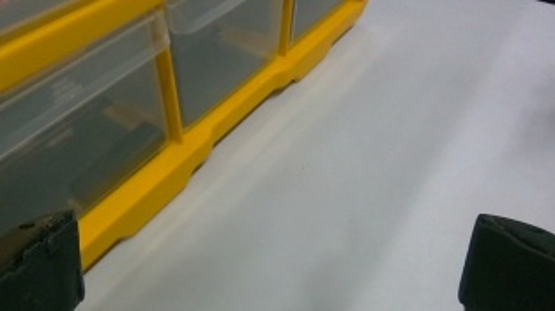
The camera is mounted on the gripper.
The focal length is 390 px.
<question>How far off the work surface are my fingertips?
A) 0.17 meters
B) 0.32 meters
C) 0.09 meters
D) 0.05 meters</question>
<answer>C</answer>
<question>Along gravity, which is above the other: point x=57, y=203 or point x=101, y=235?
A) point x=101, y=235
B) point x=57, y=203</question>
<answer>B</answer>
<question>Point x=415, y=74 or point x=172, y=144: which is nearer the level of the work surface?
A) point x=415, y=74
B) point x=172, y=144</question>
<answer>A</answer>
